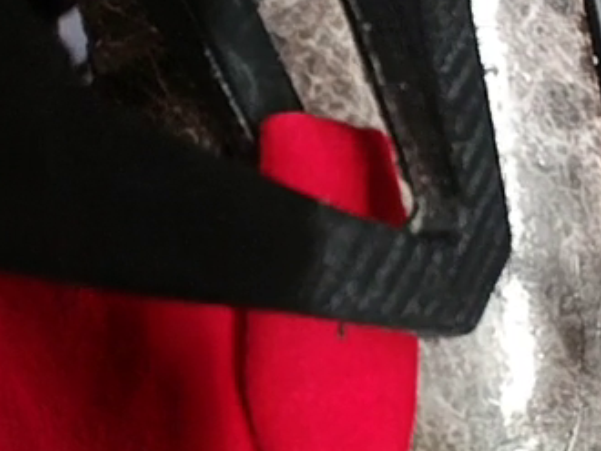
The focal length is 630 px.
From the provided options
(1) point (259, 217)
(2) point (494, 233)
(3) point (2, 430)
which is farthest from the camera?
(3) point (2, 430)

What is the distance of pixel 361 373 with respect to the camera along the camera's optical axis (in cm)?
8.1

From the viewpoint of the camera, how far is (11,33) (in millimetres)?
33

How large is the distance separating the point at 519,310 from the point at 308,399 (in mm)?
44

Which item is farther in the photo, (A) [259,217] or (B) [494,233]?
(B) [494,233]

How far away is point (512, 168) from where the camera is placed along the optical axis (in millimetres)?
105

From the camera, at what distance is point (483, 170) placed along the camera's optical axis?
0.07m

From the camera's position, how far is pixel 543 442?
10.2 cm

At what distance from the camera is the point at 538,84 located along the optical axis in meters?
0.10

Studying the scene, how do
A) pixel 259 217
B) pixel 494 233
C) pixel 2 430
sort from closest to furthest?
pixel 259 217
pixel 494 233
pixel 2 430

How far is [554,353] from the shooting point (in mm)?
103

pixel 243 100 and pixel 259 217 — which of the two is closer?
pixel 259 217

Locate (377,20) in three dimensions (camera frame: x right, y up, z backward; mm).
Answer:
(7, 20, -58)

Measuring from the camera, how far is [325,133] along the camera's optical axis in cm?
8.4

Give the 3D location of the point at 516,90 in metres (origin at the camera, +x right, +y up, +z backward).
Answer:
(0.038, 0.024, -0.105)

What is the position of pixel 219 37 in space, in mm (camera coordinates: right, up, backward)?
(-11, 26, -84)

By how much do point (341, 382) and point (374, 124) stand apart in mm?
47

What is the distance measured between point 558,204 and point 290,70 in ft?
0.17

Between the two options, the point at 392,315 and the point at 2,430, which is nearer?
the point at 392,315

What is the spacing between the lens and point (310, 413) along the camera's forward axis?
80 mm

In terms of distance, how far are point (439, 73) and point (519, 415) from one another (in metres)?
0.07

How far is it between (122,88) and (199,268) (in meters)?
0.07

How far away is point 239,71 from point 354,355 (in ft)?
0.14
